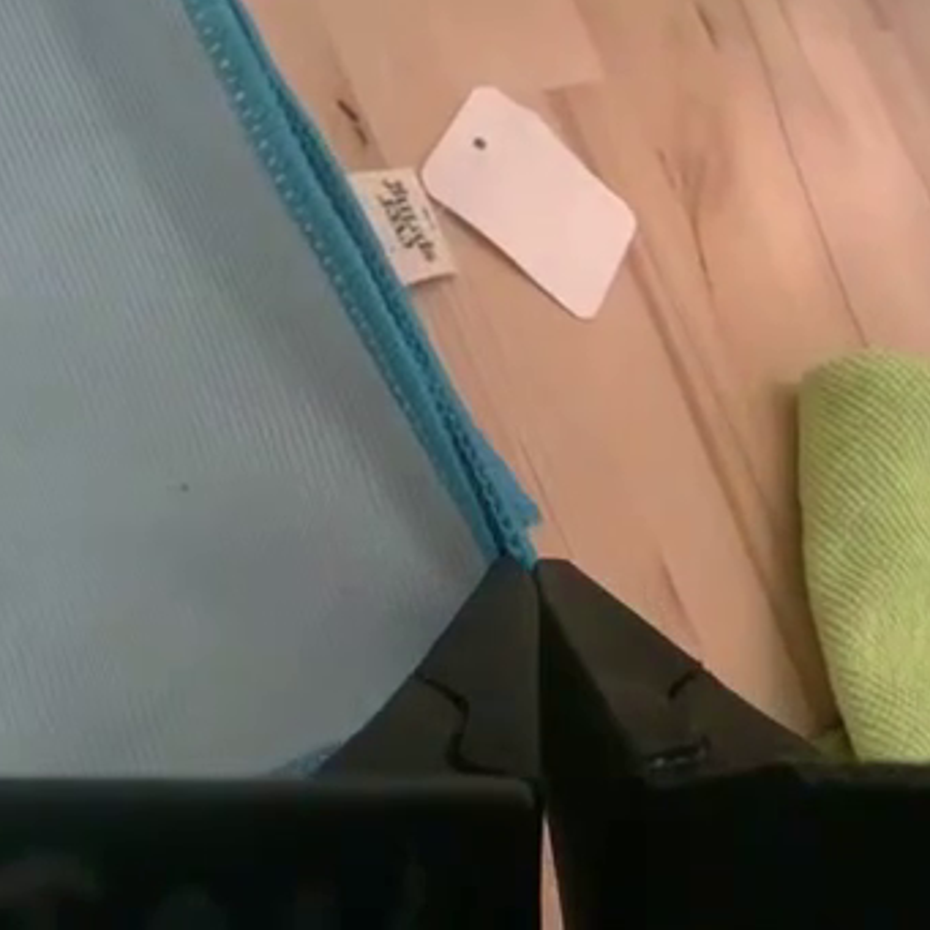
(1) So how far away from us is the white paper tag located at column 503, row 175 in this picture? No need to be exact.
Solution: 19 cm
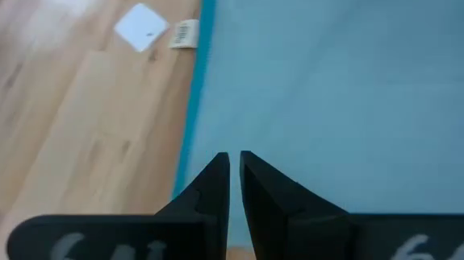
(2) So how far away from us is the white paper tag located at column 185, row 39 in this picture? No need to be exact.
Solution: 20 cm
